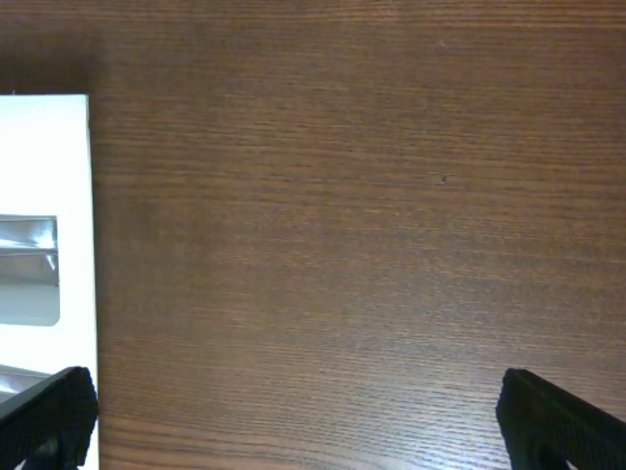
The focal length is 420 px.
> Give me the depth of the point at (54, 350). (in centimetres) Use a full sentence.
The camera sees the point at (54, 350) at a depth of 26 cm.
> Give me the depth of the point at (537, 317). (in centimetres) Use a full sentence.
The camera sees the point at (537, 317) at a depth of 25 cm.
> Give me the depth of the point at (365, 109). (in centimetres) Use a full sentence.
The camera sees the point at (365, 109) at a depth of 25 cm.
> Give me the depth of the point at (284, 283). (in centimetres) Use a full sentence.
The camera sees the point at (284, 283) at a depth of 25 cm.
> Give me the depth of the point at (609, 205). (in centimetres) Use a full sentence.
The camera sees the point at (609, 205) at a depth of 24 cm.
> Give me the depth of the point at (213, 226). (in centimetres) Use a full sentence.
The camera sees the point at (213, 226) at a depth of 25 cm.
